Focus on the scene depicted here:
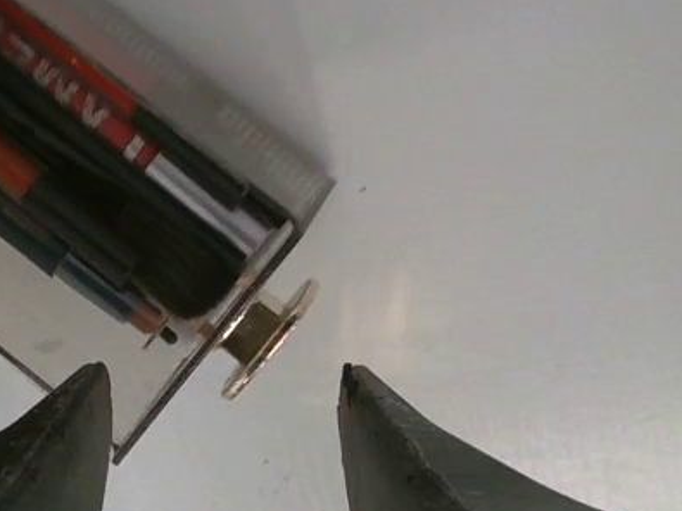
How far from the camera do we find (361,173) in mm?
224

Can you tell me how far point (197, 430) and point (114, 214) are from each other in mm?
85

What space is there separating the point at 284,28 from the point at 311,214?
0.05 m

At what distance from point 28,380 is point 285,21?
0.15m

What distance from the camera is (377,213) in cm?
22.6

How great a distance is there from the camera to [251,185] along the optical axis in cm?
21.6

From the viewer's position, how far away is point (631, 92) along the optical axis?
0.21 meters

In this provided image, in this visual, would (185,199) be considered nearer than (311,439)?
Yes

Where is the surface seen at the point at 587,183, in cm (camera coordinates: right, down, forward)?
(6.6, -1.9, 21.6)

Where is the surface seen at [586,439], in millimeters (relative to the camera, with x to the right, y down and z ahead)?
(73, 56, 237)

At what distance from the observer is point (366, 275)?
0.23 metres

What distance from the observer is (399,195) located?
0.22 m

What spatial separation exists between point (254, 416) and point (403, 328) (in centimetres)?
6.0

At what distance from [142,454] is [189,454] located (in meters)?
0.02

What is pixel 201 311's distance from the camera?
0.22m

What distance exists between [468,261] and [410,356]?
0.04 metres

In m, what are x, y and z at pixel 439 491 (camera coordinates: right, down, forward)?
(0.011, 0.026, 0.084)

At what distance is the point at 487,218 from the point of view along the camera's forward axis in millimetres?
222

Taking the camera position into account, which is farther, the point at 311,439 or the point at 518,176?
the point at 311,439

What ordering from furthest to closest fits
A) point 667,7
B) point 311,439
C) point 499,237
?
point 311,439 > point 499,237 > point 667,7

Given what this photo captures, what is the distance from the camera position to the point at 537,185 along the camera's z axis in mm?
218

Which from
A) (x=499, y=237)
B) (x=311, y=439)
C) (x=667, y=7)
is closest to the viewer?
(x=667, y=7)
